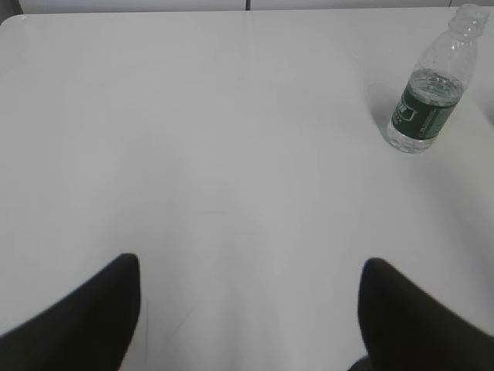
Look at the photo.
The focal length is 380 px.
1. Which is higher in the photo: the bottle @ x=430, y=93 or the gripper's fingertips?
The bottle @ x=430, y=93 is higher in the photo.
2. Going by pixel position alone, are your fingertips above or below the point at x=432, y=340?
The fingertips appear above the point at x=432, y=340 in the photo.
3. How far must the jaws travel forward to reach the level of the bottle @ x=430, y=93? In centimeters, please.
The bottle @ x=430, y=93: 30.5 centimeters.
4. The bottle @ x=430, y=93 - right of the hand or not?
yes
